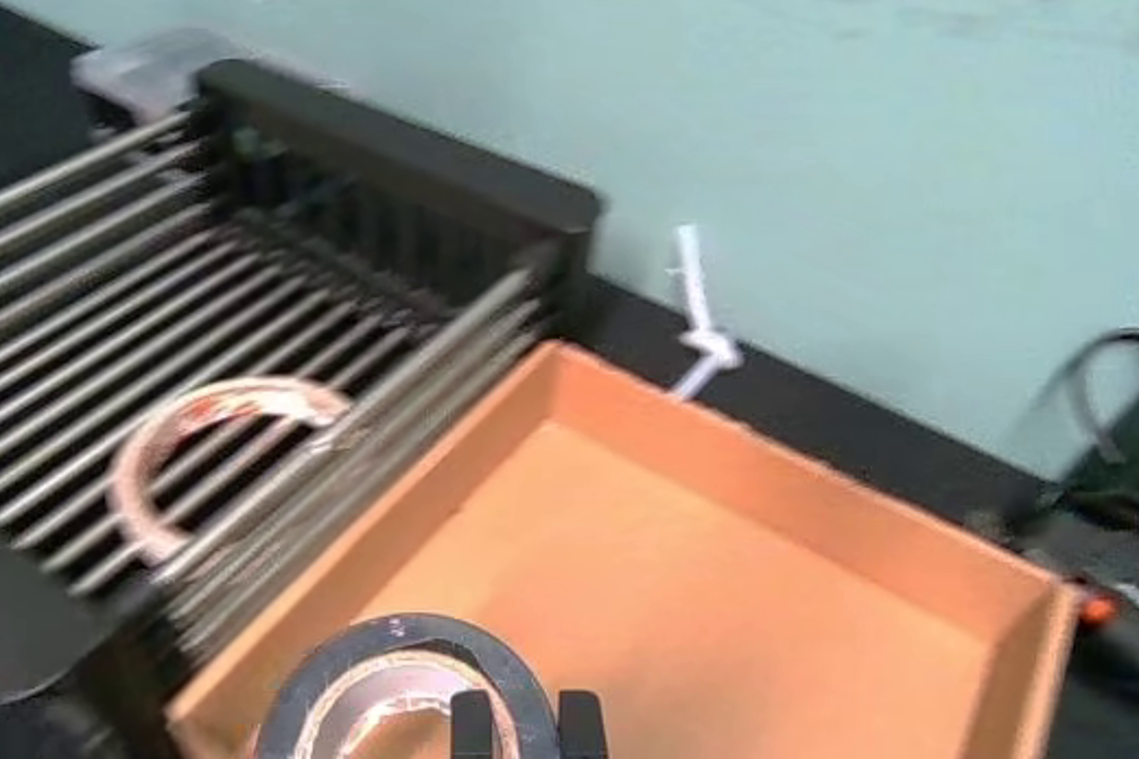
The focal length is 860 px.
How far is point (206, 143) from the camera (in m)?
0.407
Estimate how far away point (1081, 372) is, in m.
0.329
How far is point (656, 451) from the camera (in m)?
0.340
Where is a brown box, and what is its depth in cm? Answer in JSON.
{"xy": [803, 650], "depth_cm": 29.4}
